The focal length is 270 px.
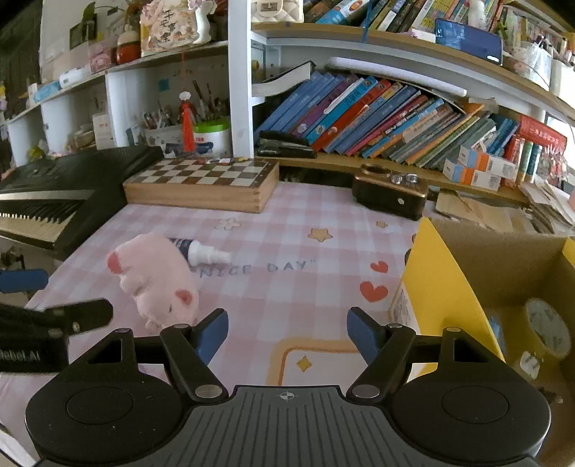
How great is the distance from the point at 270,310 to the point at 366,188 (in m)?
0.29

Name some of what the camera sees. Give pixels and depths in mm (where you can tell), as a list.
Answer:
- round white clock (548, 327)
- spray bottle (207, 251): 316 mm
- pig (155, 278): 225 mm
- yellow cardboard box (446, 287): 161 mm

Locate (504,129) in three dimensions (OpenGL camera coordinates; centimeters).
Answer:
(53.8, 29.7, -45.7)

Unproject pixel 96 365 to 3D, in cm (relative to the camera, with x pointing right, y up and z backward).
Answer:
(-5.3, -3.2, -5.5)

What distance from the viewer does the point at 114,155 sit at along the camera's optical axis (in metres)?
0.56

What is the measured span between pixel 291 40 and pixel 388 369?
651 millimetres

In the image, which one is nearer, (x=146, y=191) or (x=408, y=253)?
(x=408, y=253)

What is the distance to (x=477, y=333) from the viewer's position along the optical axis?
0.387ft

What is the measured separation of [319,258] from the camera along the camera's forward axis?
350mm

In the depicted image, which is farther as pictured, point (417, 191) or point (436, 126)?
point (436, 126)

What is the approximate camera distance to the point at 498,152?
487 mm

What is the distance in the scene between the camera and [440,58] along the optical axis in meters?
0.41

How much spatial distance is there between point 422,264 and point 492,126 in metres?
0.56

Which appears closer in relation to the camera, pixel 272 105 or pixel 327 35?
pixel 327 35

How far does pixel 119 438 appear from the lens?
36 millimetres

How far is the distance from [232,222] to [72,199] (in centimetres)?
41.0

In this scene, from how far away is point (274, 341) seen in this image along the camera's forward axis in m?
0.24

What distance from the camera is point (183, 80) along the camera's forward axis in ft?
2.31
